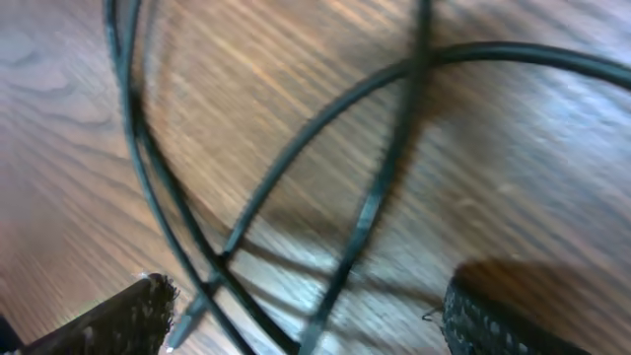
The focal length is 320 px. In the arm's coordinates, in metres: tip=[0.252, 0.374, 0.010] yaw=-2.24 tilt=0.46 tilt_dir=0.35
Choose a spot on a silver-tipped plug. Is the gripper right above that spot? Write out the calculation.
Silver-tipped plug: pixel (184, 318)
Spot straight below the gripper: (333, 265)
Offset right in the picture ≈ -0.075 m
Offset up in the picture ≈ -0.043 m
Picture right, in the arm's axes = (cos(yaw), sin(yaw)) = (cos(-2.24), sin(-2.24)) = (-0.620, -0.784)
Picture up, in the arm's axes = (-sin(yaw), cos(yaw)) = (0.784, -0.620)
Move = offset right × picture right + offset up × picture up = -0.075 × (-0.620, -0.784) + (-0.043) × (0.784, -0.620) = (0.013, 0.085) m
Target = tip + move = (0.252, 0.374) + (0.013, 0.085) = (0.265, 0.459) m
Length of the move = √(0.013² + 0.085²) = 0.086 m
Lined up (within 0.02 m)? 0.086 ≥ 0.02, so no
